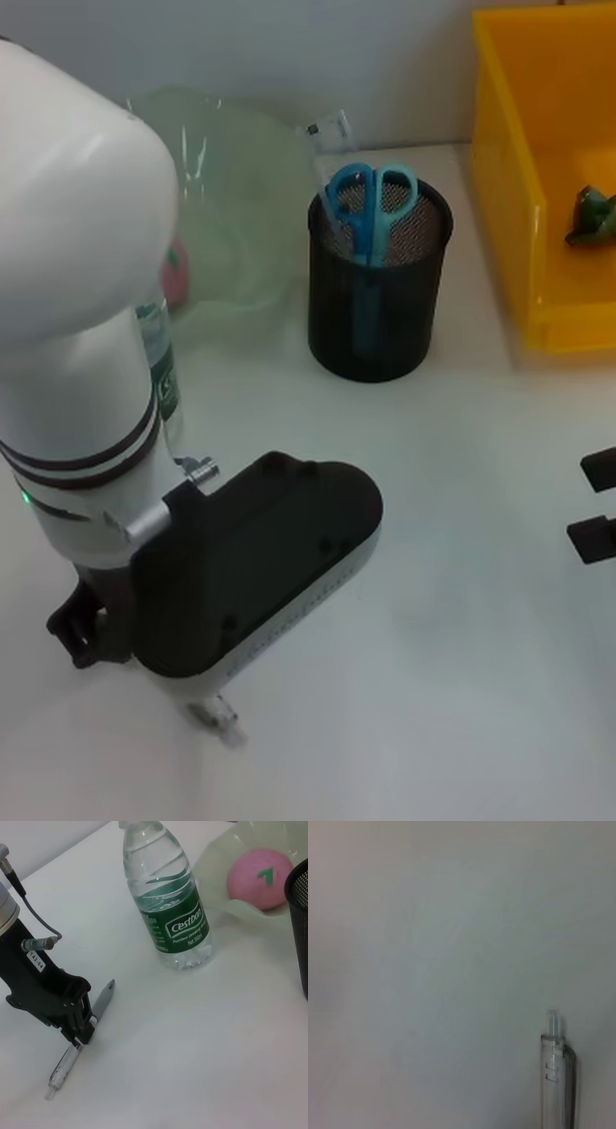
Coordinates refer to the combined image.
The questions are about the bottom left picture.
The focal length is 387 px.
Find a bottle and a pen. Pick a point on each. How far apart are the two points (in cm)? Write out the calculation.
Bottle: at (167, 898), depth: about 35.1 cm
Pen: at (65, 1068), depth: about 37.0 cm
Offset in the image plane: about 18.3 cm
Depth offset = 37.0 - 35.1 = 1.9 cm
Distance = sqrt(offset in the image plane^2 + depth offset^2) = sqrt(18.3^2 + 1.9^2) = 18.4 cm
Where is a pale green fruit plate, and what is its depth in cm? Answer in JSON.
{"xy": [230, 864], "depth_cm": 45.3}
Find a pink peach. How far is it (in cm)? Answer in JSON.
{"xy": [260, 878], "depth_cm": 39.1}
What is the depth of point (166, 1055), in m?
0.342
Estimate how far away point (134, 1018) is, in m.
0.391
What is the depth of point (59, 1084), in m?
0.367
